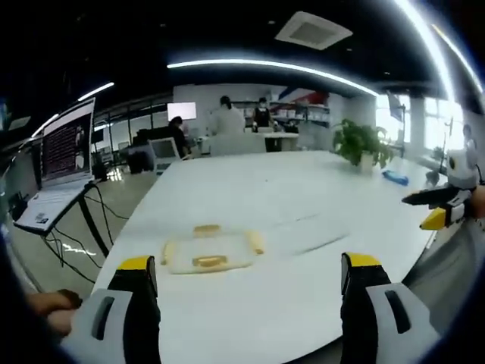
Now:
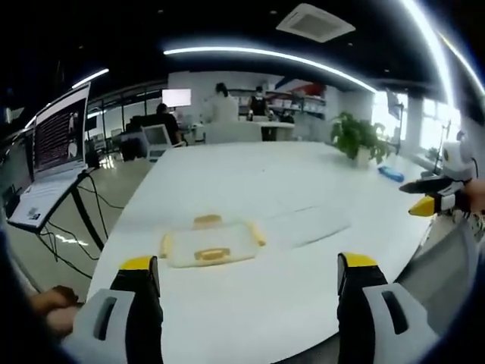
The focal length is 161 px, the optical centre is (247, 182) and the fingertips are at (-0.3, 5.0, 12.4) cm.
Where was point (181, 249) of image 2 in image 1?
[181, 256]
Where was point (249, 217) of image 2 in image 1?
[249, 226]
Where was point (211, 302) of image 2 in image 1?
[206, 306]
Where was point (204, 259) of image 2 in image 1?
[202, 266]
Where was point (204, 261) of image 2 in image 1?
[202, 267]
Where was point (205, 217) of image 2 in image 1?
[205, 226]
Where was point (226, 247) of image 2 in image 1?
[224, 255]
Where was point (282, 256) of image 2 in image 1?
[279, 264]
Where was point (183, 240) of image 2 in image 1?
[182, 247]
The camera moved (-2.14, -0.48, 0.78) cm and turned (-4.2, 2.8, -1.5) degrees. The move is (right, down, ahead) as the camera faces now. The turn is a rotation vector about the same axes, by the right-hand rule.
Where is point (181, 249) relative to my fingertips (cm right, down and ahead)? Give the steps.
Same point in image 1: (181, 256)
Lens distortion: too large to triangulate
Depth: about 27.9 cm
Right of the camera: about -13.0 cm
Down from the camera: about 13.3 cm
Offset = (right, down, depth) - fingertips = (-13.0, 13.3, 27.9) - (-0.3, 5.0, 12.4) = (-12.7, 8.3, 15.5) cm
Between the fingers? no
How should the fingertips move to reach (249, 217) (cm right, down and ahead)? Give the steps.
Same point in image 1: (249, 226)
Lens distortion: small
Corrected for the turn = (249, 226) rotated by (4.2, -2.8, 1.5) degrees = (240, 214)
Parallax in x = 240 - 249 = -9 px, too small to triangulate
Depth: about 38.1 cm
Right of the camera = (x - centre x) * depth / focal length = (249 - 247) * 38.1 / 161 = 0.5 cm
Down from the camera = (y - centre y) * depth / focal length = (217 - 182) * 38.1 / 161 = 8.3 cm
Offset = (right, down, depth) - fingertips = (0.5, 8.3, 38.1) - (-0.3, 5.0, 12.4) = (0.8, 3.3, 25.7) cm
Between the fingers? no
